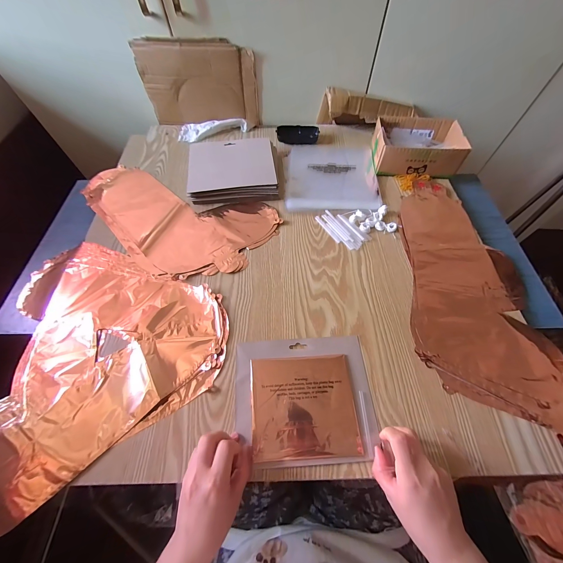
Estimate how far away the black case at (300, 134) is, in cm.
65.1
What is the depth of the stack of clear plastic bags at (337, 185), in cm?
60.4
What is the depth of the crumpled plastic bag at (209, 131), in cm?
67.8
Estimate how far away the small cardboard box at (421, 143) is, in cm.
59.6
